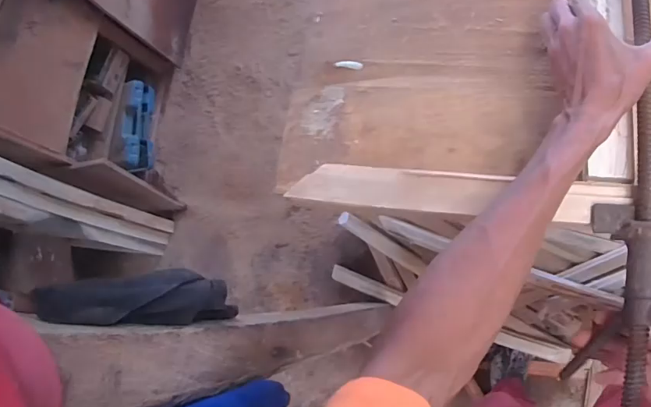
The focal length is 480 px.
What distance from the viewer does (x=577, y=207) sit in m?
0.370

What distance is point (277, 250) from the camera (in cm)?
175.8

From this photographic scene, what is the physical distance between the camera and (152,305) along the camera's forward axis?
485mm

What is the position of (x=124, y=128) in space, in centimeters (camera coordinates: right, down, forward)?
(-86.3, -28.0, 187.7)

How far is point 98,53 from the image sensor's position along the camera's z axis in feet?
5.650

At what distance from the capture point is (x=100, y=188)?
1.609 meters

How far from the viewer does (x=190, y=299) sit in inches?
21.00

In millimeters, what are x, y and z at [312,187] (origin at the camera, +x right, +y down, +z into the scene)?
(-13, -15, 469)

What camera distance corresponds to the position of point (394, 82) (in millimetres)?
508

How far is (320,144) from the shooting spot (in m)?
0.532

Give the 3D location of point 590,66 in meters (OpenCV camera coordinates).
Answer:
(0.220, -0.115, 0.347)

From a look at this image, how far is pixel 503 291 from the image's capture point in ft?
1.060
